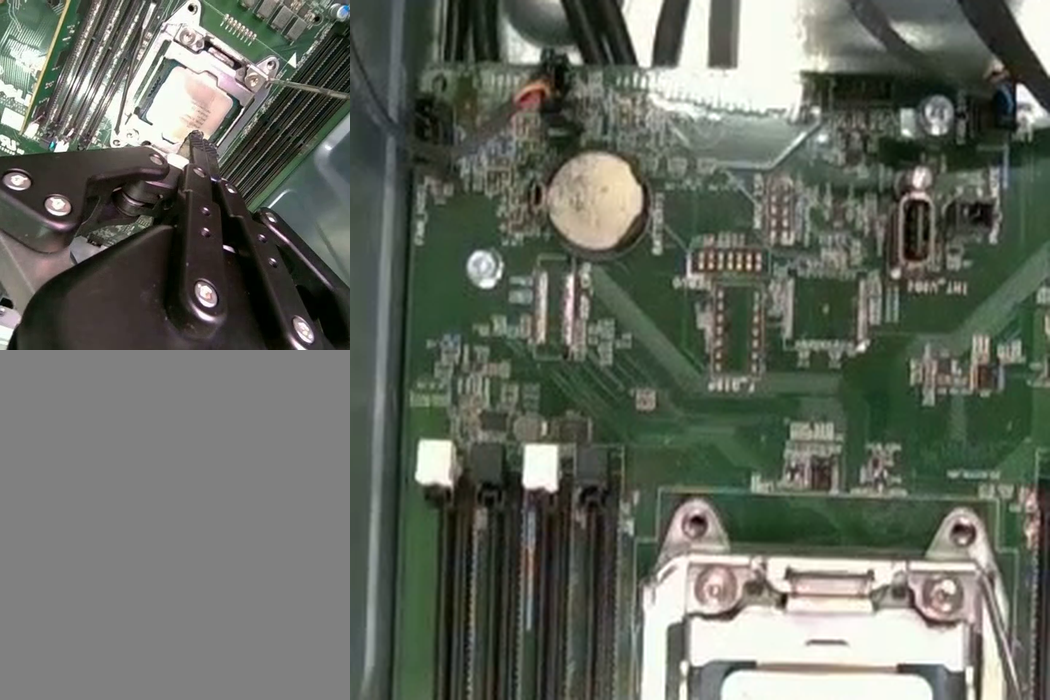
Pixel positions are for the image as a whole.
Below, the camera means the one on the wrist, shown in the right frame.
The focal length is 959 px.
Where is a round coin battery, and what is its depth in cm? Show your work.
Position in the image: (594, 202)
Edge pixels: (574, 155), (623, 252)
Size in the image = √((623 − 574)² + (252 − 155)²) = 109 px
Real size ≈ 2.2 cm
Distance = focal length × real size / size in the image = 959 × 2.2 / 109 = 19.4 cm
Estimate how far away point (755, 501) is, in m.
0.201
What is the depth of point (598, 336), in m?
0.201
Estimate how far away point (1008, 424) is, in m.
0.201
